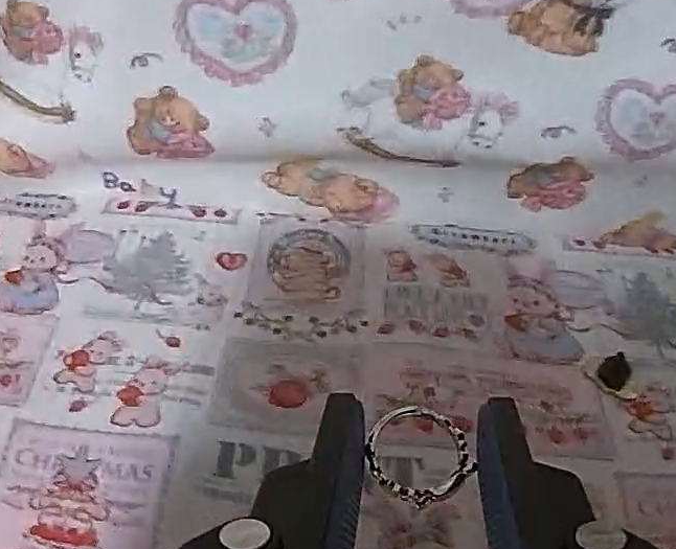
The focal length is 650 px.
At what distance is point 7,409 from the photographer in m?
0.172

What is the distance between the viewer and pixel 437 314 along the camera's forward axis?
0.667 feet

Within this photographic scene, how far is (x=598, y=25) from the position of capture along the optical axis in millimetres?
167

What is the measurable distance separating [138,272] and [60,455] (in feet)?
0.234

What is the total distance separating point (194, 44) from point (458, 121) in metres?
0.085

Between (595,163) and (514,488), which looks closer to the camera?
(514,488)

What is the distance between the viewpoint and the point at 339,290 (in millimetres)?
209

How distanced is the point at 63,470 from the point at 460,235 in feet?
0.507

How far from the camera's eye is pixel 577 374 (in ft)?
0.628

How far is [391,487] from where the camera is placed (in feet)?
0.520

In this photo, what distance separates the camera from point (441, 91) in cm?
18.7

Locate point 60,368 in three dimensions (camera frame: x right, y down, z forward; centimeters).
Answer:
(-8.6, 2.9, 18.3)

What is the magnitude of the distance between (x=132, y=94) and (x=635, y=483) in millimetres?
195

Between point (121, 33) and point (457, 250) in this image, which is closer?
point (121, 33)

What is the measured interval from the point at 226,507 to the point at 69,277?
4.04 inches

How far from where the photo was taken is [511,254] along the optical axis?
225 mm

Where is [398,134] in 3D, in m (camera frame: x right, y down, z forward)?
(0.019, -0.044, 0.199)

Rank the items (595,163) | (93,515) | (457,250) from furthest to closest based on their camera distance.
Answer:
(457,250) > (595,163) > (93,515)

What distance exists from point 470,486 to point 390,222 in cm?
10.4

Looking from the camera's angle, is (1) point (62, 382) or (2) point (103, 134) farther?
(2) point (103, 134)

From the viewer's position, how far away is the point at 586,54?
174mm

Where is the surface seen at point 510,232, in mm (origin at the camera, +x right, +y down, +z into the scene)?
(64, -15, 232)

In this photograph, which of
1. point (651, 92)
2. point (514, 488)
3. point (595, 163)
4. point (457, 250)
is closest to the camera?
point (514, 488)
